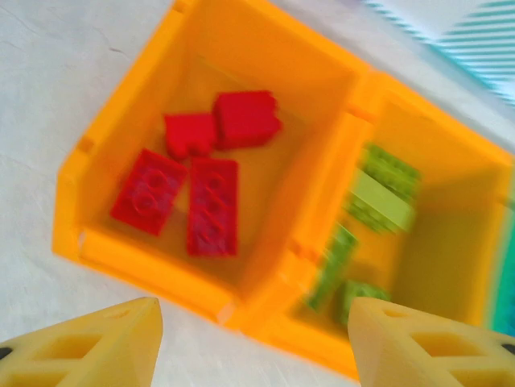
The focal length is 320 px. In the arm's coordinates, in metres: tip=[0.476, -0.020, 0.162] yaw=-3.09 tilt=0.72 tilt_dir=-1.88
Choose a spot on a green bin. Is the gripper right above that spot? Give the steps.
Green bin: at (507, 277)
Going straight down, the gripper lands at: (207, 289)
Offset right in the image ≈ 0.178 m
Offset up in the image ≈ 0.004 m
Image right, in the arm's axes = (cos(yaw), sin(yaw)) = (cos(-3.09), sin(-3.09)) = (-0.999, -0.052)
Image up, in the arm's axes = (-sin(yaw), cos(yaw)) = (0.052, -0.999)
Move = offset right * image right + offset up * image up = 0.178 * (-0.999, -0.052) + 0.004 * (0.052, -0.999) = (-0.178, -0.013) m
Goal = tip + move = (0.476, -0.020) + (-0.178, -0.013) = (0.298, -0.033) m
Length of the move = sqrt((-0.178)^2 + (-0.013)^2) = 0.178 m
Lined up (within 0.02 m)? 0.178 >= 0.02, so no
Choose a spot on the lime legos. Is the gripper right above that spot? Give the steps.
Lime legos: at (375, 193)
Going straight down, the gripper lands at: (207, 289)
Offset right in the image ≈ 0.121 m
Offset up in the image ≈ 0.063 m
Image right, in the arm's axes = (cos(yaw), sin(yaw)) = (cos(-3.09), sin(-3.09)) = (-0.999, -0.052)
Image up, in the arm's axes = (-sin(yaw), cos(yaw)) = (0.052, -0.999)
Move = offset right * image right + offset up * image up = 0.121 * (-0.999, -0.052) + 0.063 * (0.052, -0.999) = (-0.118, -0.069) m
Goal = tip + move = (0.476, -0.020) + (-0.118, -0.069) = (0.358, -0.089) m
Length of the move = sqrt((-0.118)^2 + (-0.069)^2) = 0.137 m
Lined up (within 0.02 m)? 0.137 >= 0.02, so no
